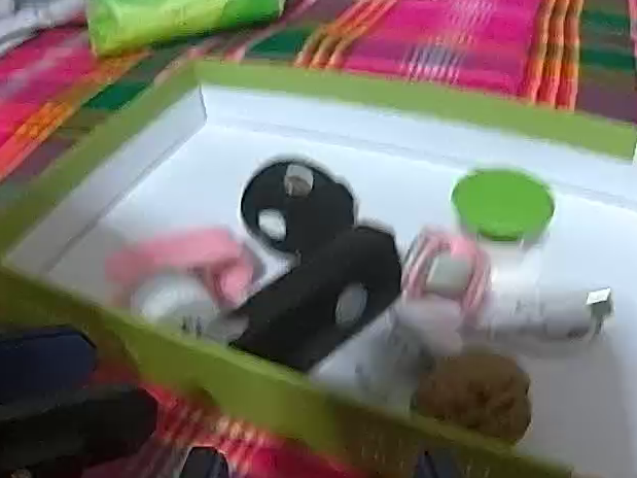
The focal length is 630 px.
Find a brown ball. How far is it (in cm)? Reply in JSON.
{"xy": [471, 394], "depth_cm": 15.1}
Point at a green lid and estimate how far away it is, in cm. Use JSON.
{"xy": [502, 205], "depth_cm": 19.2}
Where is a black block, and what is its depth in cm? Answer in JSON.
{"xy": [320, 296], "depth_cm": 17.9}
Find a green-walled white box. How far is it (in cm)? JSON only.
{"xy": [279, 383], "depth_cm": 15.1}
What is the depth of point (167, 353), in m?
0.170
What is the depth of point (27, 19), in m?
0.517
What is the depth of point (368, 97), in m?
0.254
